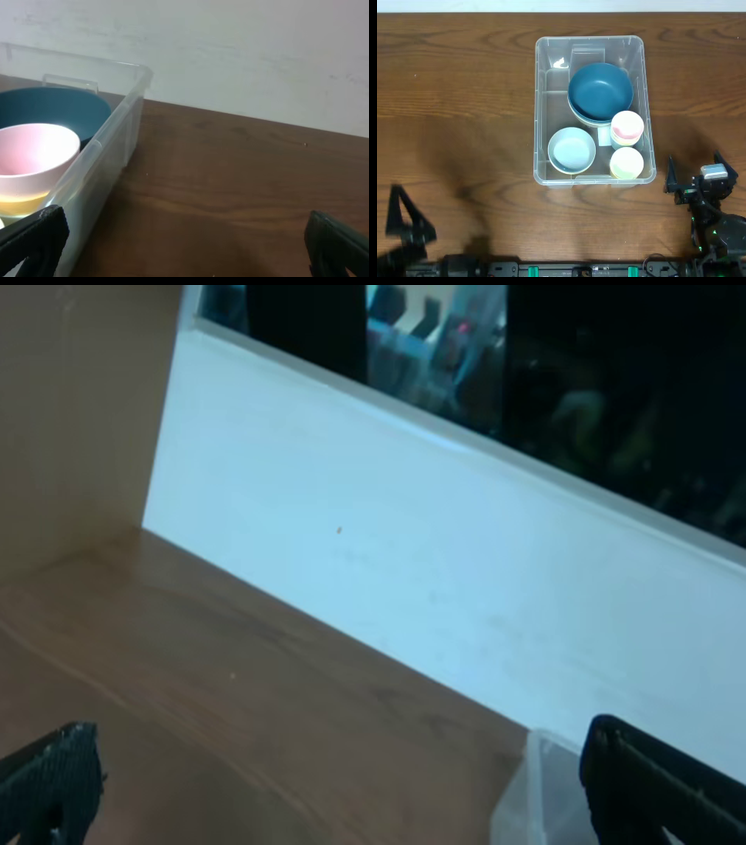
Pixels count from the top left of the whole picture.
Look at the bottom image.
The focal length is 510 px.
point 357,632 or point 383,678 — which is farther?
point 357,632

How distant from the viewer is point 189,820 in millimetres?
487

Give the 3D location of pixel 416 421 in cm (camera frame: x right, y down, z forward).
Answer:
(5.9, -20.2, 71.8)

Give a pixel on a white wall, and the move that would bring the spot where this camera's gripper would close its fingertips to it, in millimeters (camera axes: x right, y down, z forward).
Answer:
[454, 580], offset (133, -9, 696)

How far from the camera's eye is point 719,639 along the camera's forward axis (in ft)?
2.390

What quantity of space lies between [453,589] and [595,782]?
0.706m

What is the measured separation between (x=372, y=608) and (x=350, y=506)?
175mm

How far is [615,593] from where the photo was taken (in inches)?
29.05

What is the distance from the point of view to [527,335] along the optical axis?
2.140 ft

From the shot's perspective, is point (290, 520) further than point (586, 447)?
Yes

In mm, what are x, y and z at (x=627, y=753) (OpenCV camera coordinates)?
(41, 31, 86)

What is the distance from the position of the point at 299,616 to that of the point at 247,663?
169mm

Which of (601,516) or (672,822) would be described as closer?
(672,822)

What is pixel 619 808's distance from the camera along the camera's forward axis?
0.088 meters

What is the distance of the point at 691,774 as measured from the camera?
7.4cm

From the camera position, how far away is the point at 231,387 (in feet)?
2.504

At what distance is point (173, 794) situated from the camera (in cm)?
50.3

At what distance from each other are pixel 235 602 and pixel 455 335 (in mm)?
524
